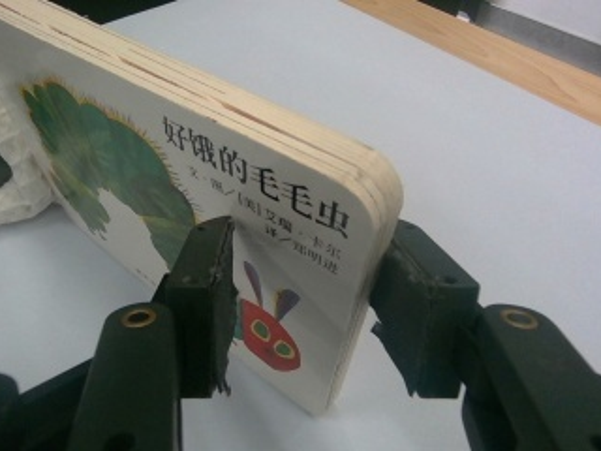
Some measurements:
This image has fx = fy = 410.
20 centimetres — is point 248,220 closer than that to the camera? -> yes
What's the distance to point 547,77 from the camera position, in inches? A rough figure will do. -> It's roughly 14 inches from the lens.
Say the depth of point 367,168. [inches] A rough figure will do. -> It's about 3 inches away.
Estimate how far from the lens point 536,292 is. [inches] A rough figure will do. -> Somewhere near 8 inches.
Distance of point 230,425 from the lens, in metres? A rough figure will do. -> Somewhere near 0.16 metres.
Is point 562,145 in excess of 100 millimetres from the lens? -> yes
